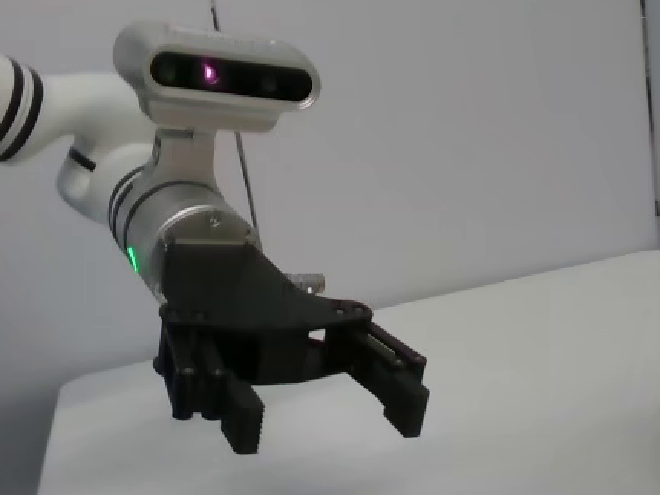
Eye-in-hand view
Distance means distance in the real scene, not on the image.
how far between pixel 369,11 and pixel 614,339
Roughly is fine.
36 cm

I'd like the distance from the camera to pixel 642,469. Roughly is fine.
50 cm

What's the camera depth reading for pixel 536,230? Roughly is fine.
91 cm

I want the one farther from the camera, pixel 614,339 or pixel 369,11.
Pixel 369,11

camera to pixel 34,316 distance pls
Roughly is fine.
83 cm

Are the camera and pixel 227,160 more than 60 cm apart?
Yes

